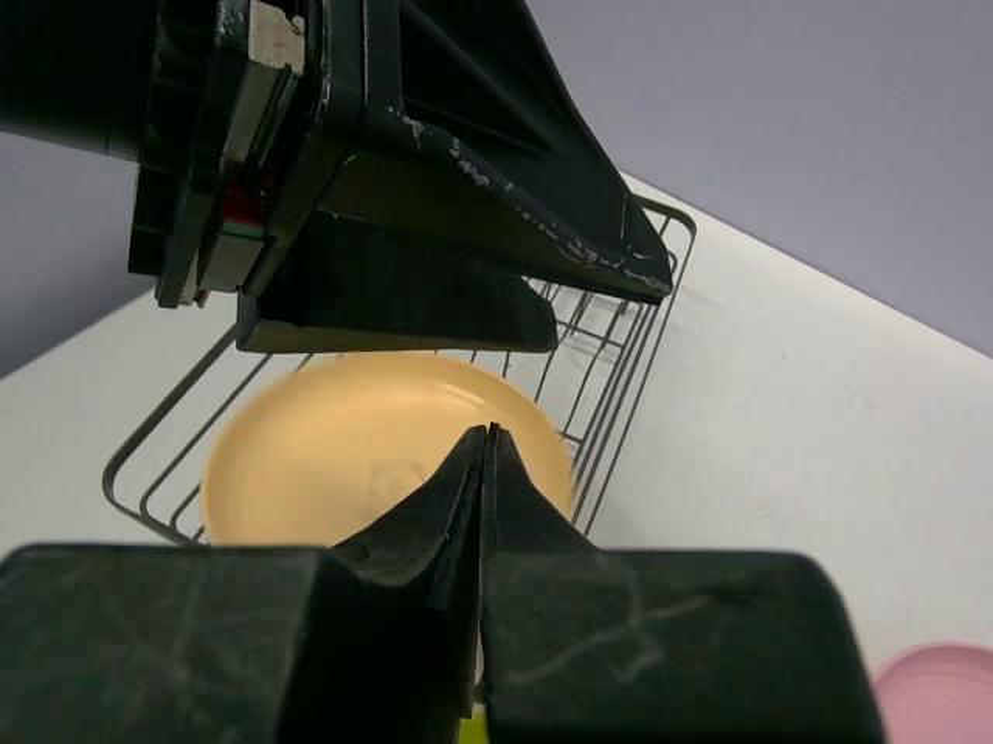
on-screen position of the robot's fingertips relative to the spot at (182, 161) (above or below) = Below
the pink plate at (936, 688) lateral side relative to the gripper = Right
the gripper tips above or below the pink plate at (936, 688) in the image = Above
